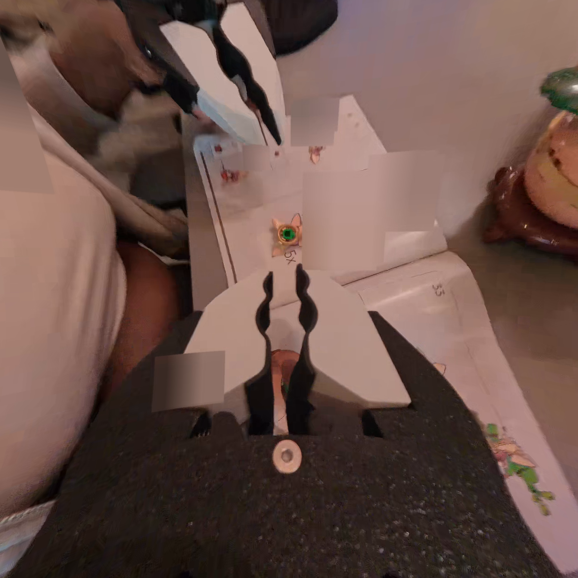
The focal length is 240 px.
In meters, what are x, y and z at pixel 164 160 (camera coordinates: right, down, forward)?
(-0.170, -0.176, 0.332)

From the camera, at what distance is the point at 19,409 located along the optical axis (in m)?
0.123

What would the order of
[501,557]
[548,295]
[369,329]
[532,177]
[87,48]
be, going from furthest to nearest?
[87,48] → [548,295] → [532,177] → [369,329] → [501,557]

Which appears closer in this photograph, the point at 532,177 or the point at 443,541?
the point at 443,541

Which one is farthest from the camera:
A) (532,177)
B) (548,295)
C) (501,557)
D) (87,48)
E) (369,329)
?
(87,48)

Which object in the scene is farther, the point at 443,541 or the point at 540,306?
the point at 540,306

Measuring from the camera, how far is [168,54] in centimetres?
15.3

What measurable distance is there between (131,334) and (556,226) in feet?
1.038

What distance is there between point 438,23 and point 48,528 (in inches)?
18.80

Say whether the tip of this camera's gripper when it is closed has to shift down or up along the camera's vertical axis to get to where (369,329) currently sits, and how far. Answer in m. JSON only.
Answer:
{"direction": "down", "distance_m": 0.025}

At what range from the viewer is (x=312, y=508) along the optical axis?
1.67 inches

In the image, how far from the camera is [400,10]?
11.72 inches

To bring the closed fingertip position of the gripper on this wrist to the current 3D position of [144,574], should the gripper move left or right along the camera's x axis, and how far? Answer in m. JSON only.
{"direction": "left", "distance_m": 0.020}

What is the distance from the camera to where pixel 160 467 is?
4.7cm

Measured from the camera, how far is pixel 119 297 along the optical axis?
20.1cm

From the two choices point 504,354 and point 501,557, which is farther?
point 504,354

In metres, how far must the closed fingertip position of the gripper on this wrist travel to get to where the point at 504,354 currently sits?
0.162

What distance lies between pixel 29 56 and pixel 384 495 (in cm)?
38.9

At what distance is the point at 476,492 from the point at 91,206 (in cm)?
26.9

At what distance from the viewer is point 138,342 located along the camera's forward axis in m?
0.192

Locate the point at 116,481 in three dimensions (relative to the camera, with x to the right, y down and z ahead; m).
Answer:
(-0.035, 0.039, 0.049)

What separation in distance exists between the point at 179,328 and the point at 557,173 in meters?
0.213

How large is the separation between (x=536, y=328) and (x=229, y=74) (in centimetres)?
29.3

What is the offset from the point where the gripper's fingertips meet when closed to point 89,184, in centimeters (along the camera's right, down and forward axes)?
(-17.2, -8.0, 6.8)

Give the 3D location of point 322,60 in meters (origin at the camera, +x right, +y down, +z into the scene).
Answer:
(0.039, -0.268, 0.285)

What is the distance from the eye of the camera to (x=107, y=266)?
0.632 feet

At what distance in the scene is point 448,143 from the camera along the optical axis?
0.745ft
